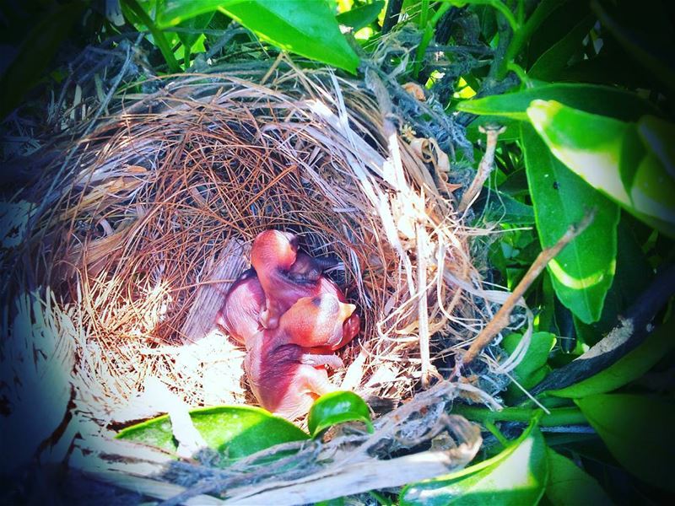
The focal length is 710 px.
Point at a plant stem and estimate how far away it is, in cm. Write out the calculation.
Location: (523, 416)
Edges: (452, 412), (585, 419)
Size in pixels = √((585 − 452)² + (419 − 412)²) = 133 px
True size ≈ 3.1 cm
Depth = focal length × true size / size in pixels = 710 × 3.1 / 133 = 16.5 cm
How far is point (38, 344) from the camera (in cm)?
18.8
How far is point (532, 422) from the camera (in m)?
0.16
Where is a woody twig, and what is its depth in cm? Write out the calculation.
Location: (521, 291)
Edges: (453, 375), (593, 210)
Size in pixels = √((593 − 453)² + (375 − 210)²) = 216 px
True size ≈ 4.6 cm
Depth = focal length × true size / size in pixels = 710 × 4.6 / 216 = 15.1 cm
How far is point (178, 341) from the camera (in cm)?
23.5
